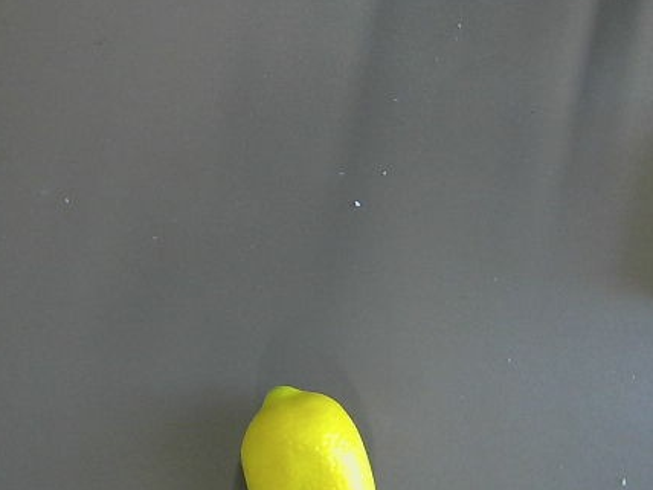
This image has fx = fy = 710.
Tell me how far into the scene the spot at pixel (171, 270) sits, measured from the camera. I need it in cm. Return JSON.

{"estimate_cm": 40.5}

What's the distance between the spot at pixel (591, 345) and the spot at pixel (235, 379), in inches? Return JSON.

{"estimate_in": 7.8}

